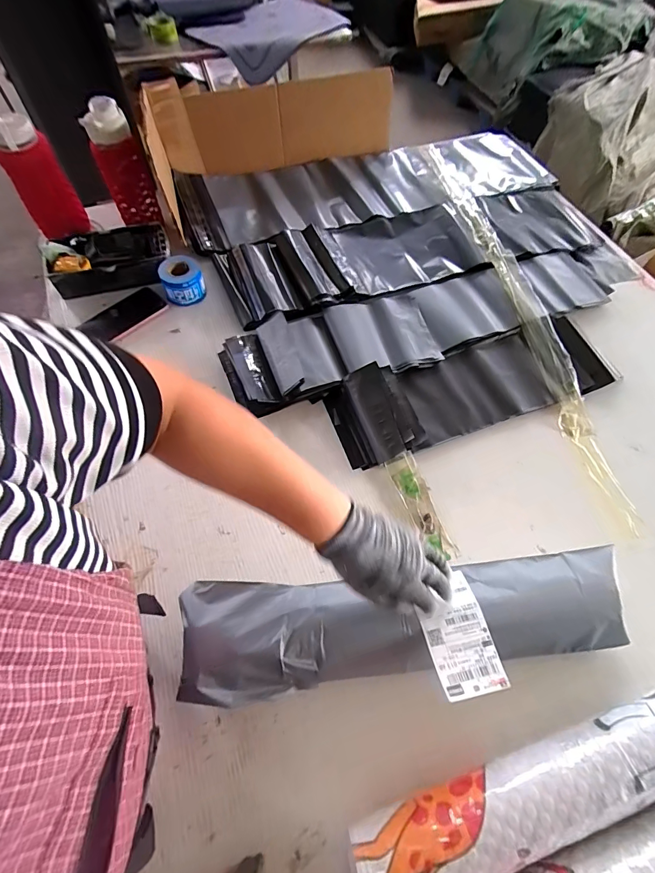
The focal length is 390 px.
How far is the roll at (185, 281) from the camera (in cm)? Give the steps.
Edge pixels: (182, 255), (182, 307)
Real size: about 10.0 cm
Size in the image = 307 - 255 = 52 px
Distance = focal length * real size / size in the image = 390 * 10.0 / 52 = 75.0 cm
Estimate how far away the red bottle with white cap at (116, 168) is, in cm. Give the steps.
Edge pixels: (91, 97), (150, 224)
Real size: about 27.0 cm
Size in the image = sqrt((150 - 91)^2 + (224 - 97)^2) = 140 px
Distance = focal length * real size / size in the image = 390 * 27.0 / 140 = 75.2 cm
